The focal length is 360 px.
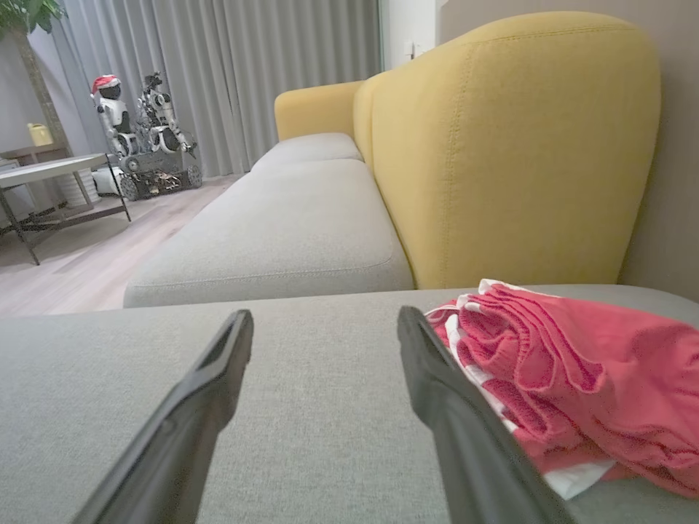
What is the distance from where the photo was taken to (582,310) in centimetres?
26.0

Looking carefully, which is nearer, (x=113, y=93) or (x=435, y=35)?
(x=435, y=35)

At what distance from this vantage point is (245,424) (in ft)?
0.87

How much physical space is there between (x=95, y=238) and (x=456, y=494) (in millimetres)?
2574

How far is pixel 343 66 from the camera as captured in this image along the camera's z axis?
3434 mm

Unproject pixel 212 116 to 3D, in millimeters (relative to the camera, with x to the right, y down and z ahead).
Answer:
(-1334, -1423, 3511)

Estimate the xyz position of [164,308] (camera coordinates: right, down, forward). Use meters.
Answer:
(-0.258, 0.064, 0.477)

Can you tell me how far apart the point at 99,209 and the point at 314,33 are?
7.901 feet

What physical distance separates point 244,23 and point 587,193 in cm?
361.9

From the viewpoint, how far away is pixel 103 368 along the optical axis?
342mm

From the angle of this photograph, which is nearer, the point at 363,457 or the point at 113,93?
the point at 363,457

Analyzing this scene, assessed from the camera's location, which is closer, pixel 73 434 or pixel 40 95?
pixel 73 434

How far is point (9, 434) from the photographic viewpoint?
0.27 metres

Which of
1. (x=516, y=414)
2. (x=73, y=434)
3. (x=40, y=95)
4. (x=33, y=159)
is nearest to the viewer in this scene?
(x=516, y=414)

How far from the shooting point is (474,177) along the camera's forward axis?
524mm

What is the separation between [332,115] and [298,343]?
264.1 cm

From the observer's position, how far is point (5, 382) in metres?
0.33

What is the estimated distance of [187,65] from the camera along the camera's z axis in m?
3.32

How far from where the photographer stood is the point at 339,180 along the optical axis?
1143mm

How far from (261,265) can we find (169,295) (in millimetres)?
178

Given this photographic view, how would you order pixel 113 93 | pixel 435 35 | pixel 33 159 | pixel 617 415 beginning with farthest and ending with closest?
1. pixel 113 93
2. pixel 33 159
3. pixel 435 35
4. pixel 617 415

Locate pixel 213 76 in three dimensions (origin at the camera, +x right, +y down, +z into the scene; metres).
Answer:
(-1.272, -1.739, 3.383)

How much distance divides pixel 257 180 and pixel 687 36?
3.532 ft
